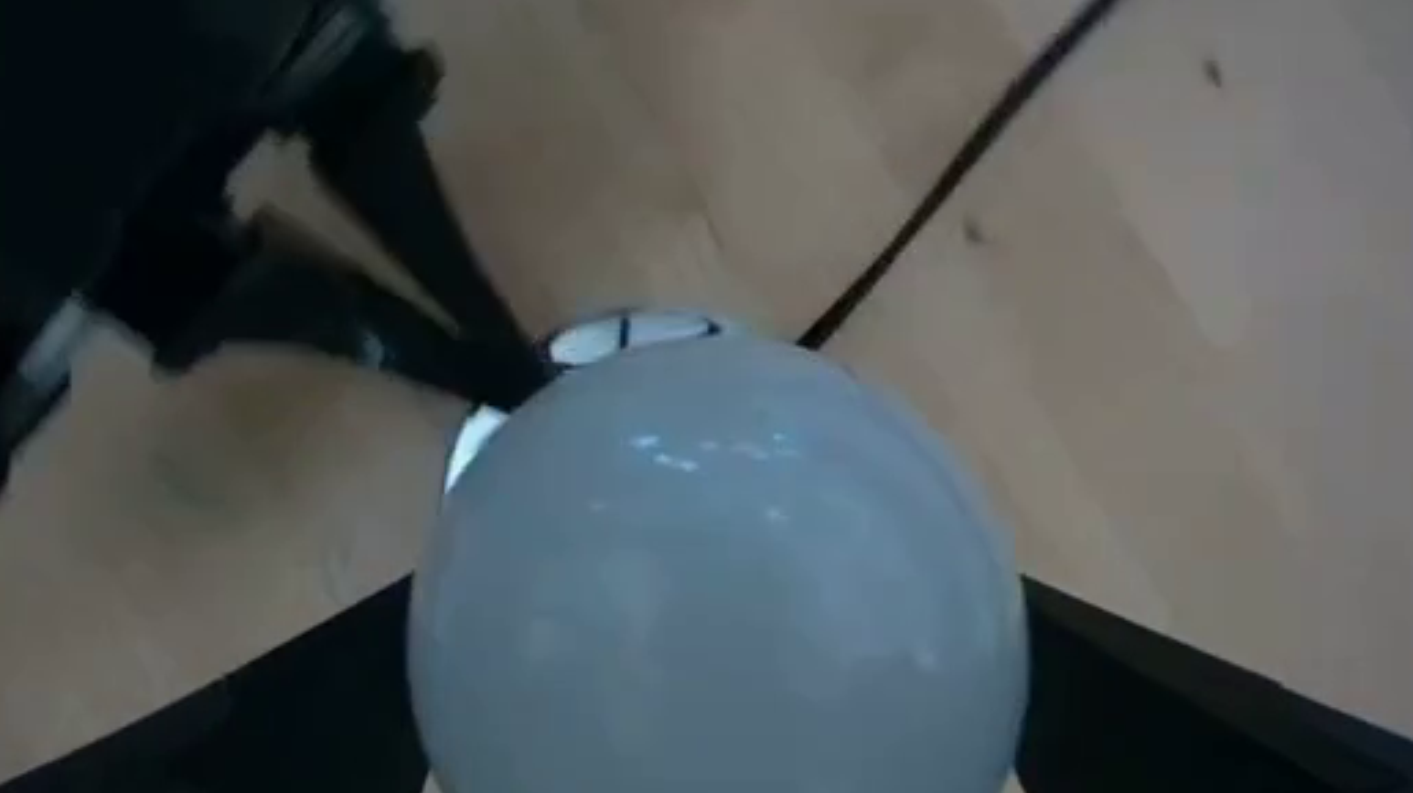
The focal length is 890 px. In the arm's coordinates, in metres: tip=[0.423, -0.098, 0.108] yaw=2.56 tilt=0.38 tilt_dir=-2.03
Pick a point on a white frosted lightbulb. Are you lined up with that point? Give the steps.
White frosted lightbulb: at (720, 629)
Spot straight below the gripper: (715, 593)
Offset right in the picture ≈ -0.001 m
Offset up in the picture ≈ 0.002 m
Picture right, in the arm's axes = (cos(yaw), sin(yaw)) = (cos(2.56), sin(2.56)) = (-0.836, 0.549)
Picture up, in the arm's axes = (-sin(yaw), cos(yaw)) = (-0.549, -0.836)
Move = offset right * picture right + offset up * picture up = -0.001 * (-0.836, 0.549) + 0.002 * (-0.549, -0.836) = (0.000, -0.002) m
New position = tip + move = (0.423, -0.098) + (0.000, -0.002) = (0.423, -0.100) m
Distance to move = sqrt(0.000^2 + (-0.002)^2) = 0.002 m
Lined up (within 0.02 m)? 0.002 < 0.02, so yes
